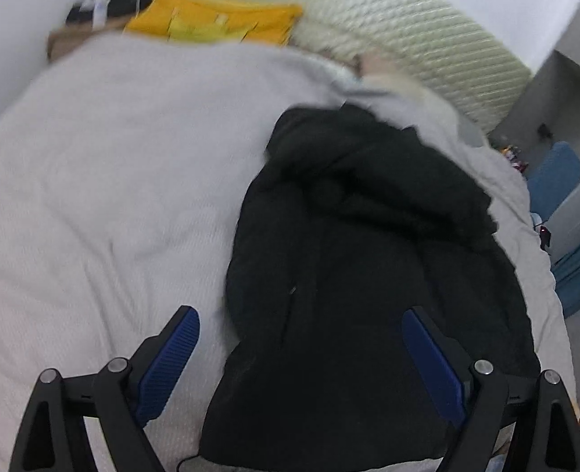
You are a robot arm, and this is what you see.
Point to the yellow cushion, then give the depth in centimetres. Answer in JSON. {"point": [217, 23], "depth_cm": 70}
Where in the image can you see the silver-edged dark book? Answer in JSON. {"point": null}
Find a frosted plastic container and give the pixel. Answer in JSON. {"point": null}
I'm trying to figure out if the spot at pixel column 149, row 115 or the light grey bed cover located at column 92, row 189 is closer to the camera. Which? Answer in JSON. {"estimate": "light grey bed cover located at column 92, row 189"}
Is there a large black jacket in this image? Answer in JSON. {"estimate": true}
